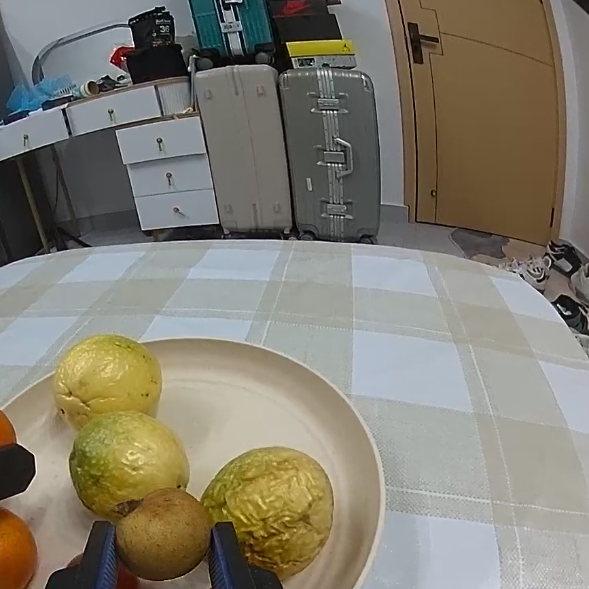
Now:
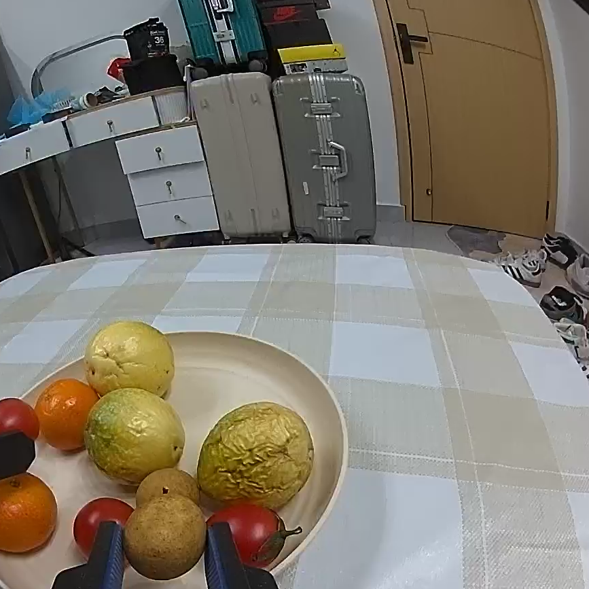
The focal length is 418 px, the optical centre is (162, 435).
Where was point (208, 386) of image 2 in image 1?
[218, 403]
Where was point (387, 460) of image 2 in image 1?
[420, 500]
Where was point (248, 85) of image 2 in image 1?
[255, 77]
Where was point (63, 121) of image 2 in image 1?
[63, 109]
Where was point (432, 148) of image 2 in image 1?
[438, 149]
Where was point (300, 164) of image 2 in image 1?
[304, 159]
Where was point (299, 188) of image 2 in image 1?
[302, 184]
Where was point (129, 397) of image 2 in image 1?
[124, 424]
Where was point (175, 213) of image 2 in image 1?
[174, 205]
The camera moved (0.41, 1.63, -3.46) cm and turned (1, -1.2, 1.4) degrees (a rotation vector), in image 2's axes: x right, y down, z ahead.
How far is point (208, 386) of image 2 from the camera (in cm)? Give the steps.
In image 1: (218, 403)
Lens distortion: small
Corrected for the turn = (218, 403) rotated by (-1, 1.2, -1.4) degrees = (226, 409)
Shift in y = 409 - 386 = 23 px
Pixels from centre = 409 - 435 = -26 px
Depth = (focal length * move down - pixels from centre * move ahead) / shift = (418 * 1.63 - (-26) * (-3.46)) / 23 = (681.34 - 89.96) / 23 = 591.38 / 23 = 25.7 cm
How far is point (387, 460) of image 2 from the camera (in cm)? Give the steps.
In image 1: (420, 500)
Lens distortion: too large to triangulate
Depth by eye: about 19.2 cm
